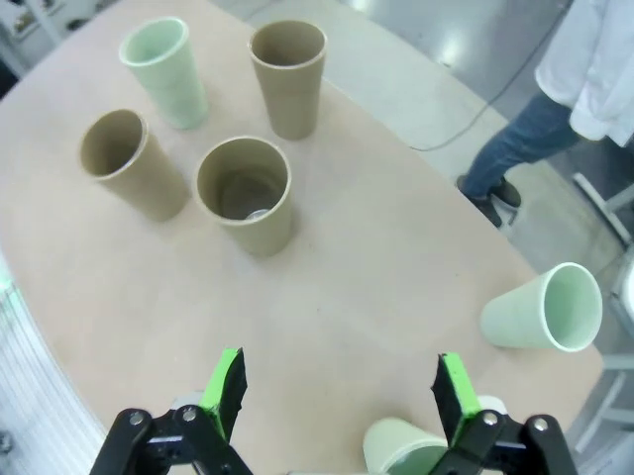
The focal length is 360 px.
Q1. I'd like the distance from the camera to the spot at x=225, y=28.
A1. 56.1 centimeters.

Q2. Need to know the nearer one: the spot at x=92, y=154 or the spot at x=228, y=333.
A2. The spot at x=92, y=154.

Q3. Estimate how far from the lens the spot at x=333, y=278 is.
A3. 44.8 centimeters.

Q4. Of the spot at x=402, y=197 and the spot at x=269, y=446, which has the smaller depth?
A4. The spot at x=269, y=446.

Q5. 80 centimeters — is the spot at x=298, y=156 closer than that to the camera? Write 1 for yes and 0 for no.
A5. 1

